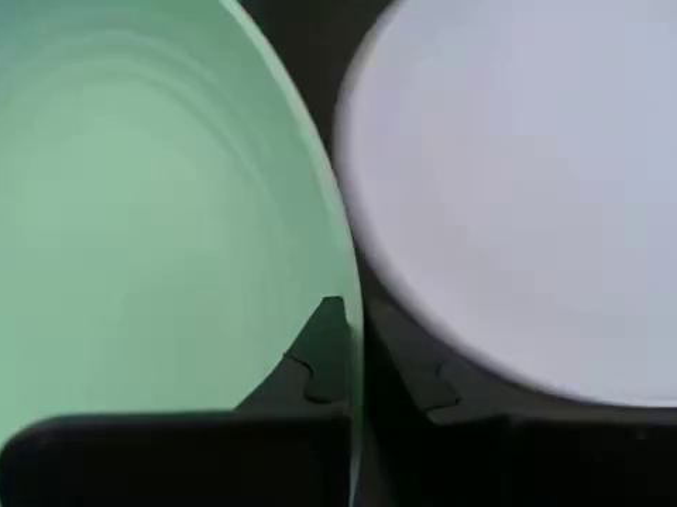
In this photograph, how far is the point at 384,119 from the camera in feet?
0.793

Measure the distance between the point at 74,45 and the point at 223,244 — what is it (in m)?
0.085

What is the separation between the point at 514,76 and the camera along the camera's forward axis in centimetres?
25.1

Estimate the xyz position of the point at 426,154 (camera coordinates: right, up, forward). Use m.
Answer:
(0.045, 0.051, 0.241)

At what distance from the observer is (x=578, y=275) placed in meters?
0.221

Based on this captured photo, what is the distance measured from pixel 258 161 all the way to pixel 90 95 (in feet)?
0.223

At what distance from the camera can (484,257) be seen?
22.4 centimetres

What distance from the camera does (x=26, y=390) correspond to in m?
0.147

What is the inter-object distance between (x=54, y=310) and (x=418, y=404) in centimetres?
13.5

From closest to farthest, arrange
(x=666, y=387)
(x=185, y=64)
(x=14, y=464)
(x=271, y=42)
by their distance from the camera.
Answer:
1. (x=14, y=464)
2. (x=185, y=64)
3. (x=666, y=387)
4. (x=271, y=42)

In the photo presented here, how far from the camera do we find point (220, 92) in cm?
13.0

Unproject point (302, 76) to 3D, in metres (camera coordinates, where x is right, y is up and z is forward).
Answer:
(-0.022, 0.108, 0.278)

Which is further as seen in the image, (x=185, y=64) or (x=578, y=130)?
(x=578, y=130)

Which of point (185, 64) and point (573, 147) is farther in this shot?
point (573, 147)

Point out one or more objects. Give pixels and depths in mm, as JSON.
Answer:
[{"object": "white plate", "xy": [563, 197], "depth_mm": 233}]

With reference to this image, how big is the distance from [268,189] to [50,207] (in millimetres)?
81

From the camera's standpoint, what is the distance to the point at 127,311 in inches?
5.55

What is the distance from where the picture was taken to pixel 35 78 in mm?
150
